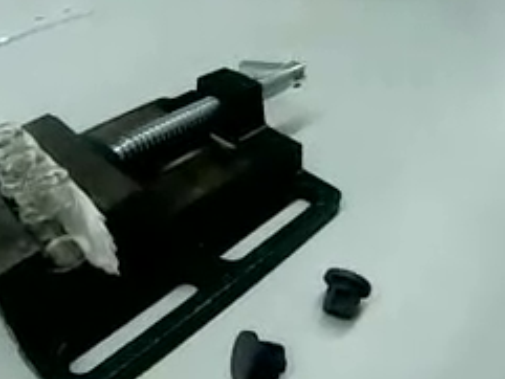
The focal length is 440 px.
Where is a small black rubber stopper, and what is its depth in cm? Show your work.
Position in the image: (254, 359)
Edge pixels: (231, 359), (286, 359)
Apparent span = 286 − 231 = 55 px
Real span ≈ 1.7 cm
Depth = focal length × real span ÷ apparent span = 440 × 1.7 ÷ 55 = 13.6 cm
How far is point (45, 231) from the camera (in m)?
0.131
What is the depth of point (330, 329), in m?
0.158
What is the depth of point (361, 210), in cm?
20.9
